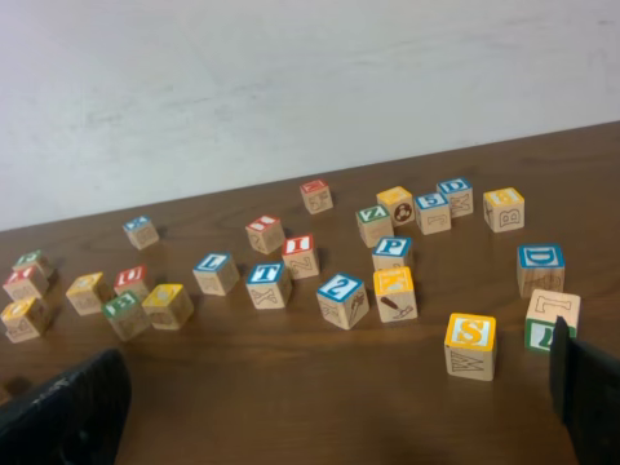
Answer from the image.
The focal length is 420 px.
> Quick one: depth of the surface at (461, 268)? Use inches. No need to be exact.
15
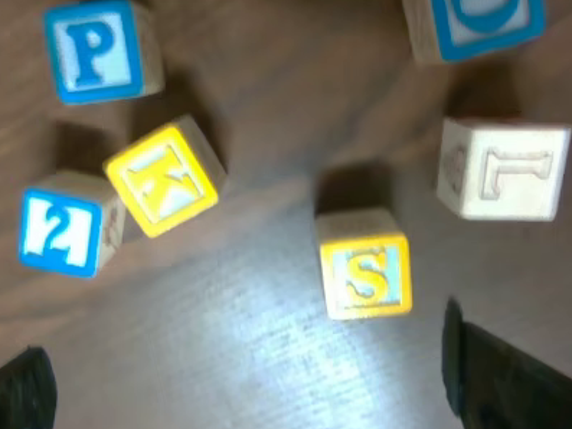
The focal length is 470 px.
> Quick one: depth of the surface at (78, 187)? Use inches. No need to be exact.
7
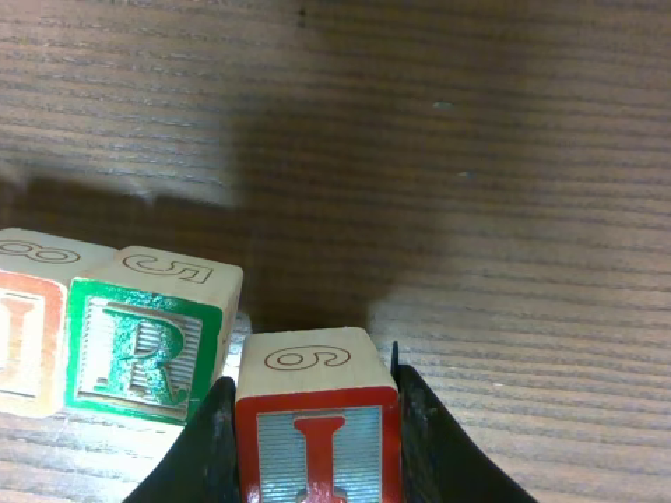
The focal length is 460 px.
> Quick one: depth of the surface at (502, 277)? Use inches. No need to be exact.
5
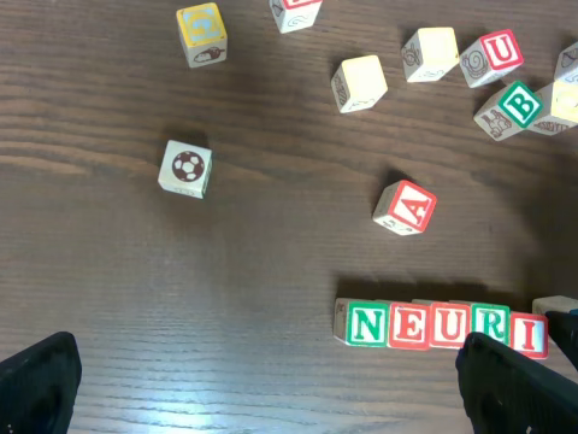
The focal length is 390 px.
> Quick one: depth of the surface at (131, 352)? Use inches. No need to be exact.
10
